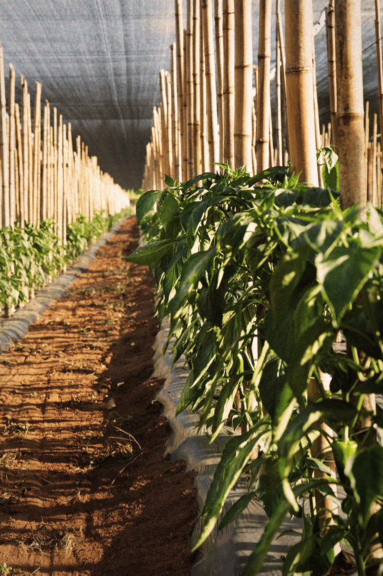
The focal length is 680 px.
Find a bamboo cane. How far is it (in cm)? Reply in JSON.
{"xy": [11, 148], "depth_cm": 466.0}
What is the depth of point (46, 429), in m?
2.98
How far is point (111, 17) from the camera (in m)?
5.58
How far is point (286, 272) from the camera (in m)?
1.52
